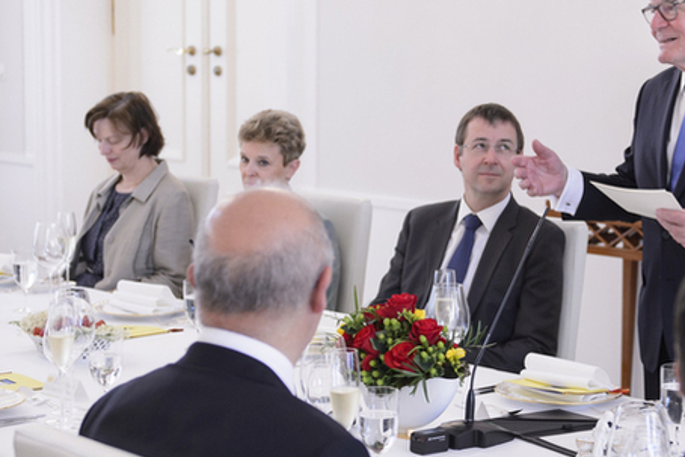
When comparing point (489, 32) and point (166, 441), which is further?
point (489, 32)

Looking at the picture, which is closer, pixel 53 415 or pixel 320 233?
pixel 320 233

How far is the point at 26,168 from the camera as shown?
7167 millimetres

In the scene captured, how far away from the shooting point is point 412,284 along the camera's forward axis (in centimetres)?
368

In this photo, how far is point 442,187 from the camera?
5324 mm

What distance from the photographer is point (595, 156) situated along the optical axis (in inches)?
191

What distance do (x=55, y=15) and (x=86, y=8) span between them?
6.9 inches

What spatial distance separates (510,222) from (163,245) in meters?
1.30

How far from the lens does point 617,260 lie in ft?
15.8

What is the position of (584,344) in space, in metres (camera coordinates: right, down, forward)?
(0.91, 0.44, 4.95)

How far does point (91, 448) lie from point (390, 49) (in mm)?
4196

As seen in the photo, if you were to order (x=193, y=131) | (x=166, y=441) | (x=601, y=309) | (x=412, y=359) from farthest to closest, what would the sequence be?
(x=193, y=131) > (x=601, y=309) > (x=412, y=359) > (x=166, y=441)

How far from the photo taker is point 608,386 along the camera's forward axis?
8.79ft

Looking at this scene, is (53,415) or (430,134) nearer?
(53,415)

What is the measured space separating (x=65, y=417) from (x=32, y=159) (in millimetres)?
4833

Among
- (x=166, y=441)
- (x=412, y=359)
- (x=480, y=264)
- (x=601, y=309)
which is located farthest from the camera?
(x=601, y=309)

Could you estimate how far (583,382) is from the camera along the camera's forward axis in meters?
2.69

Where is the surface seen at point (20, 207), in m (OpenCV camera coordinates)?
(-1.74, -0.11, 7.23)

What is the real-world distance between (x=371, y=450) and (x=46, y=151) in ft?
17.4

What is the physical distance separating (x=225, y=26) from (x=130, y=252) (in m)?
2.38

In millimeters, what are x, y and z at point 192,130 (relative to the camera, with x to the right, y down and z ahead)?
(-743, -485, 6609)

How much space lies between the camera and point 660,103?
3370 mm

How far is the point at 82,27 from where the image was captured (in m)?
6.90
